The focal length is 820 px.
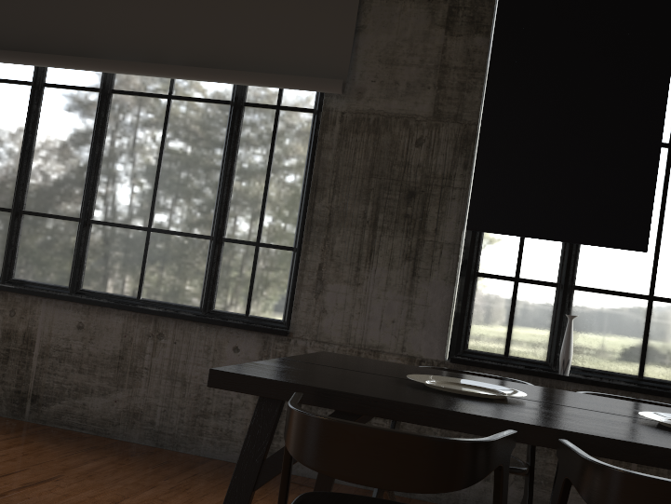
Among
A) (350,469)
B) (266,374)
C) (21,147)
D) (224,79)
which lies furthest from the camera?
(21,147)

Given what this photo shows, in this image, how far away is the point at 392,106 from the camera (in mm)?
5900

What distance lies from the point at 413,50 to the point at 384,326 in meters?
1.97

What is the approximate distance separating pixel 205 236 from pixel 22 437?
1.92 meters

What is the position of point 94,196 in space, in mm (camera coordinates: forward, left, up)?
(6544, 1884, 436)

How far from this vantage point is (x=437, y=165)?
228 inches

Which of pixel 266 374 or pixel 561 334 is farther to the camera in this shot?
pixel 561 334

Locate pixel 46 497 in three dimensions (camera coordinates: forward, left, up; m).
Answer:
(4.58, 1.58, -1.34)

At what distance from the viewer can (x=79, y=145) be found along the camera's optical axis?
6.62 metres

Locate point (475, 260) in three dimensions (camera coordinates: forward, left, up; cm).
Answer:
(575, -98, -6)

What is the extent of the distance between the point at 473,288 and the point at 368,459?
352 centimetres

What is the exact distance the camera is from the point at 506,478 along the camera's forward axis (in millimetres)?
2609

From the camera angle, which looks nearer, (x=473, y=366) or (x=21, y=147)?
(x=473, y=366)

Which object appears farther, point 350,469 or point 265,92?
point 265,92

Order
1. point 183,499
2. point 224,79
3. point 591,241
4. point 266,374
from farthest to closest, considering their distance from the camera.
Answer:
point 224,79, point 591,241, point 183,499, point 266,374

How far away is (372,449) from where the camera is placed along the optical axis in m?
2.34

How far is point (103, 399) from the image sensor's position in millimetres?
6285

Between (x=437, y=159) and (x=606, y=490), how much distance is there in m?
3.78

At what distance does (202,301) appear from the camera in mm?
6242

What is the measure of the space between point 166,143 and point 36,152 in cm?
112

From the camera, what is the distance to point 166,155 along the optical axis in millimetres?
6425

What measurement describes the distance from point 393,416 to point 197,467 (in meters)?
3.18

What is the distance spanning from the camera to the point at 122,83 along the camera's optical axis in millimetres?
6565
